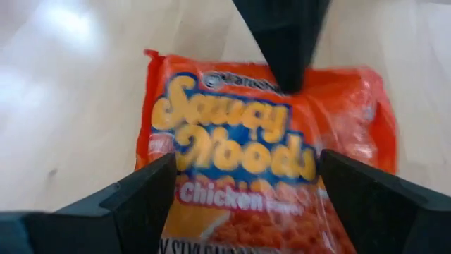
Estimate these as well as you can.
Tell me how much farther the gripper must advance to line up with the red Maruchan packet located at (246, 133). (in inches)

Roughly 0.3 in.

